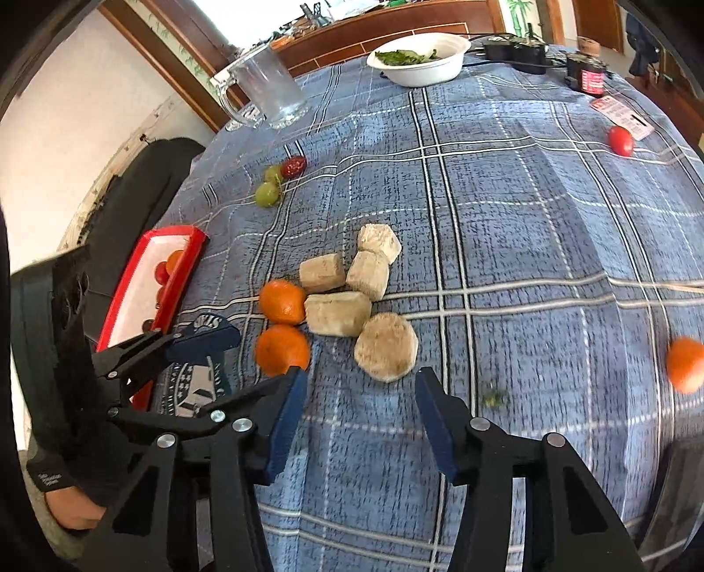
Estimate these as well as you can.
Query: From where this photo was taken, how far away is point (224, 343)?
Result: 18.3 cm
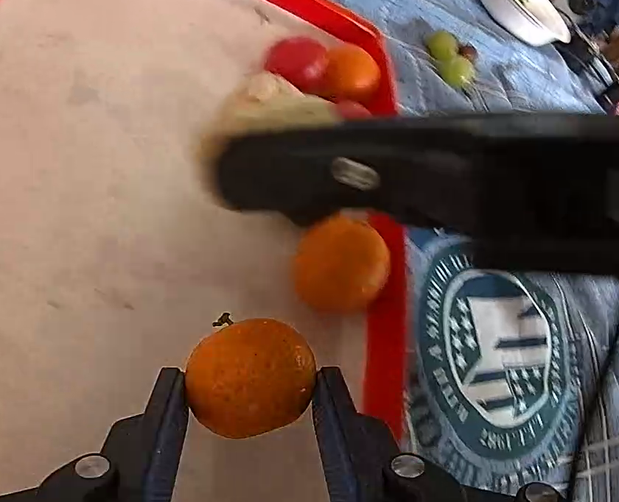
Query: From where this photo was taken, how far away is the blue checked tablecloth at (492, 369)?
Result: 21.0 cm
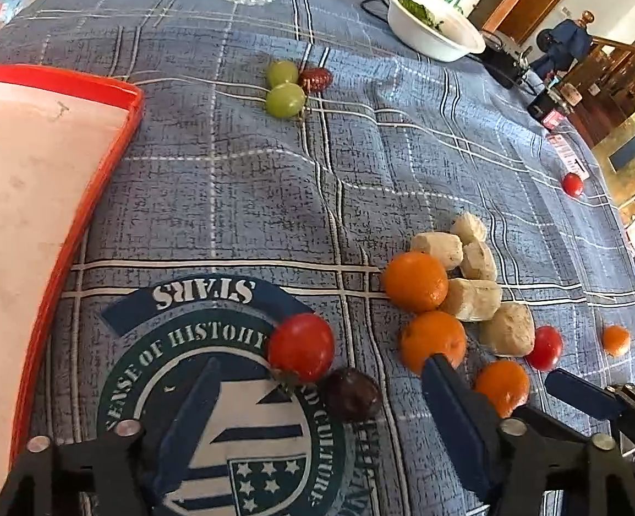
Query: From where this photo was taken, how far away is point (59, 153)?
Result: 15.6 cm
